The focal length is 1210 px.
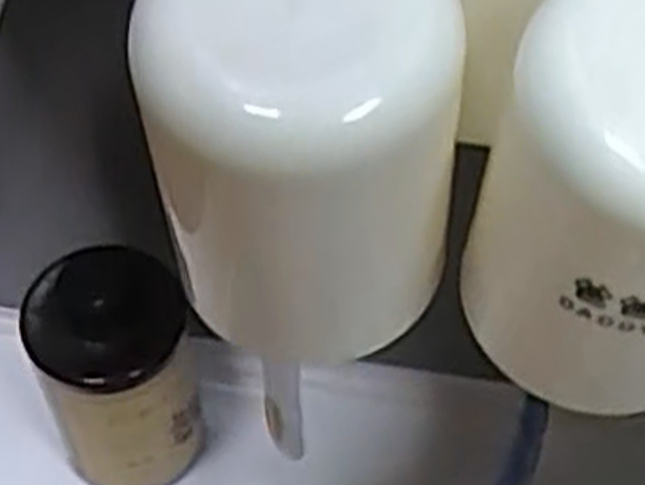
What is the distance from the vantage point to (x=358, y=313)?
0.263 metres

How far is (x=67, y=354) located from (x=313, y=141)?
0.256 meters

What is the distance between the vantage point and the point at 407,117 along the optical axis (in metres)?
0.211

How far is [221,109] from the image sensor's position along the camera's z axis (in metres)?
0.210

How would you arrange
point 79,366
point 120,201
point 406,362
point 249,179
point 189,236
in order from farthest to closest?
point 406,362 → point 120,201 → point 79,366 → point 189,236 → point 249,179

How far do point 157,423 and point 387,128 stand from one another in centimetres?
29.5

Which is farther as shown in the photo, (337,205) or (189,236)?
(189,236)

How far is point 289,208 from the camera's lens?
220 mm

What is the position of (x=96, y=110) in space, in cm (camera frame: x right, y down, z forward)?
(-8.3, -4.8, 44.2)

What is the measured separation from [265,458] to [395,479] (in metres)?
0.059

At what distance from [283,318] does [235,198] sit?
0.048m

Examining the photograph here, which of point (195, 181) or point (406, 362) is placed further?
point (406, 362)

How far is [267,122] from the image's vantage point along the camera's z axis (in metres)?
0.212

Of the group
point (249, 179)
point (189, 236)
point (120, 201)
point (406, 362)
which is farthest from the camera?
point (406, 362)

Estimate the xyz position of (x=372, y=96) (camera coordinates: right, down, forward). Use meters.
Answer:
(0.009, -0.026, 0.214)

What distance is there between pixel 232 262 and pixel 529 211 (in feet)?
0.204

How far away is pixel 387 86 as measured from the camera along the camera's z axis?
0.214 meters

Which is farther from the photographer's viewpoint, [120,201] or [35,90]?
[120,201]

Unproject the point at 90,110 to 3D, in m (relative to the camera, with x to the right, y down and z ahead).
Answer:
(-0.085, -0.048, 0.444)

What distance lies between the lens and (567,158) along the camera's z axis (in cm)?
22.9

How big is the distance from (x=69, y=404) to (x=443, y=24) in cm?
29.2

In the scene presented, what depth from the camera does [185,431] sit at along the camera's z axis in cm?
50.9

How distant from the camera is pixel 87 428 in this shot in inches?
18.66
